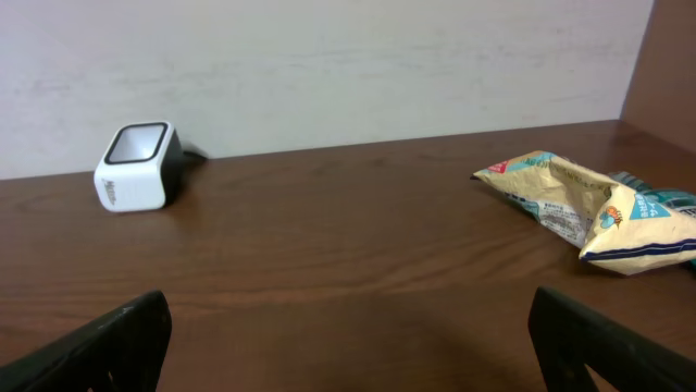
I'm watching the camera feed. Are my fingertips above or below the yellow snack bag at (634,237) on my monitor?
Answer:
Below
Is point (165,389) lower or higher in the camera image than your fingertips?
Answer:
Lower
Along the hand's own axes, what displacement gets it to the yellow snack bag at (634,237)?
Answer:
223 millimetres to the right / 71 millimetres down / 161 millimetres forward
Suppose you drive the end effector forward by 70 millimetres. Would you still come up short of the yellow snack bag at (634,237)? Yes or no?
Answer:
Yes
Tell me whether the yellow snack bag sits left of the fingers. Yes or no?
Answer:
No
